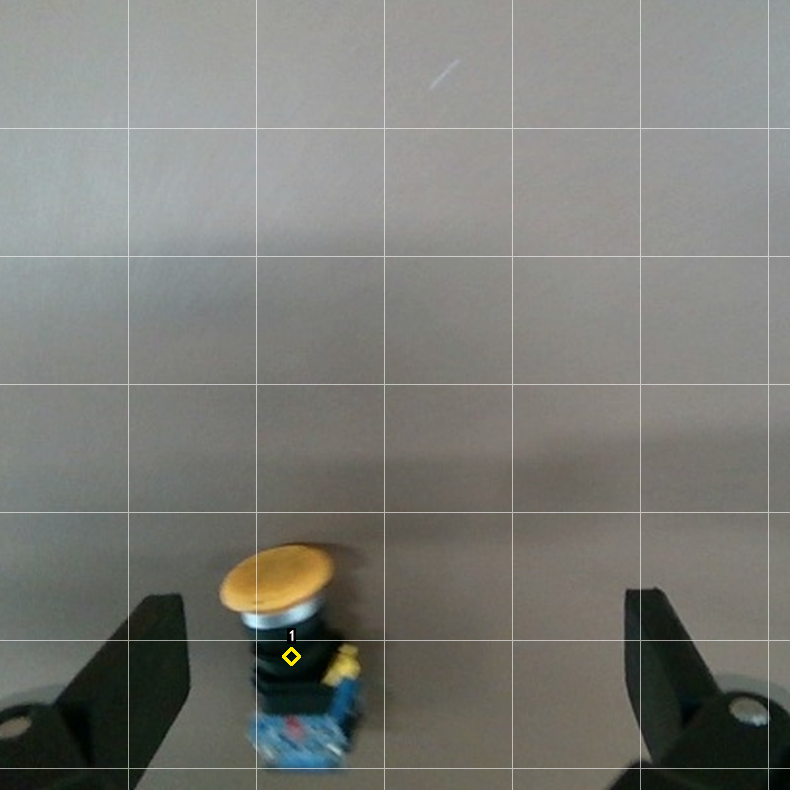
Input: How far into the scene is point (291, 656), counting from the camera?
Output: approx. 0.265 m
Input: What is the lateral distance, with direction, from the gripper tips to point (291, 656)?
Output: left: 0.047 m
